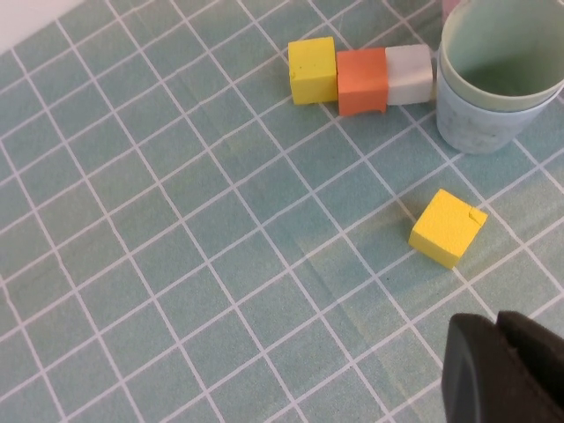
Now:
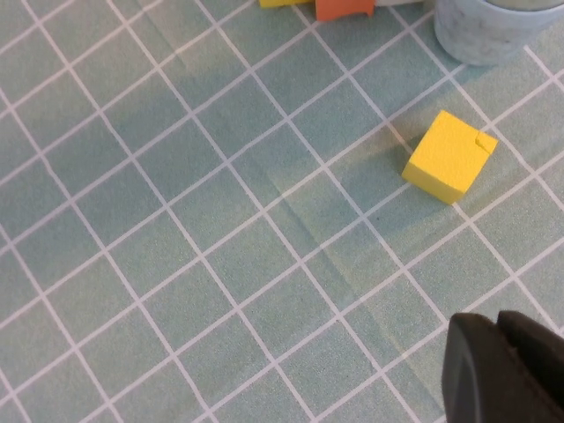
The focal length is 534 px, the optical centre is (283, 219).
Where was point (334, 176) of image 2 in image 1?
[351, 241]
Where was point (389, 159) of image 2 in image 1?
[398, 229]
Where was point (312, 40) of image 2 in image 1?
[335, 131]
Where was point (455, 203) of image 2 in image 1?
[454, 267]
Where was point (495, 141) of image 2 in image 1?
[485, 215]
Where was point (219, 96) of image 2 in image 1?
[257, 173]
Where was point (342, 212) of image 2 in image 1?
[357, 272]
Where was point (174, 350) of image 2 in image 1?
[207, 387]
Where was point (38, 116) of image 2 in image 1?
[107, 185]
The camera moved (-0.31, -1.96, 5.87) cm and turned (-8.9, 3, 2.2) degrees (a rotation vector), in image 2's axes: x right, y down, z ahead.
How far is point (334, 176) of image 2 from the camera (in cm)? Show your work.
Same point in image 1: (351, 241)
Lens distortion: small
Without the rotation = (351, 241) rotated by (8.9, -3, -2.2) degrees = (322, 156)
Disparity in y = 156 - 176 = -20 px
Pixels from centre = 156 - 219 = -63 px
Depth = (focal length * move down - pixels from centre * move ahead) / disparity = (534 * (-1.96) - (-63) * 5.87) / (-20) = (-1046.64 - (-369.81)) / (-20) = -676.83 / (-20) = 33.8 cm
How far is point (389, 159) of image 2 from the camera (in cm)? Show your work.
Same point in image 1: (398, 229)
Lens distortion: small
Without the rotation = (398, 229) rotated by (8.9, -3, -2.2) degrees = (369, 142)
Disparity in x = 369 - 389 = -20 px
Pixels from centre = 369 - 283 = 86 px
Depth = (focal length * move right - pixels from centre * move ahead) / disparity = (534 * (-0.31) - 86 * 5.87) / (-20) = (-165.54 - 504.82) / (-20) = -670.36 / (-20) = 33.5 cm
